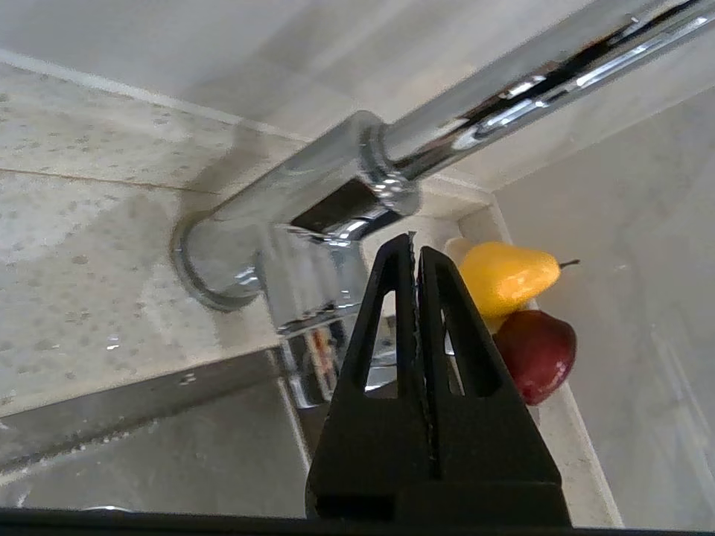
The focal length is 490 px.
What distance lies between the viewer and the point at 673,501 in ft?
1.498

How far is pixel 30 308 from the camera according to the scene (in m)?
0.176

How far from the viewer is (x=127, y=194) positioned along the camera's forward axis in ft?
0.752

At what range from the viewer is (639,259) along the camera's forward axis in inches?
18.46

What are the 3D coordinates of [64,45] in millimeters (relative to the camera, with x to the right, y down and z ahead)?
(-99, -76, 165)

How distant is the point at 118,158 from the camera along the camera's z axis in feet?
0.692

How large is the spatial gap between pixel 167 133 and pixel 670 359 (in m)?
0.477

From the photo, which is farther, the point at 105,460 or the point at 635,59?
the point at 105,460

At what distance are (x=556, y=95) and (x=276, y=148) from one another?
147 millimetres

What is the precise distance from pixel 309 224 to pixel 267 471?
1.213 ft

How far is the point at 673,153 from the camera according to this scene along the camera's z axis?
1.474 ft

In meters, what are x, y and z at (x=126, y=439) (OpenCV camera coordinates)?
(-0.191, 0.142, 0.399)

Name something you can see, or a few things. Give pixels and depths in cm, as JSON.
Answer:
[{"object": "lever", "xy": [310, 297], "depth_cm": 20.0}]

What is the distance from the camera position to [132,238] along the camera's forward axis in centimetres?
22.3

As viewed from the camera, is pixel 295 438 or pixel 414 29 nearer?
pixel 414 29

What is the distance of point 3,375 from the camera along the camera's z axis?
0.161 metres

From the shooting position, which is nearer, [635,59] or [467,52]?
[635,59]

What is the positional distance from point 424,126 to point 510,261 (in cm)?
32.4
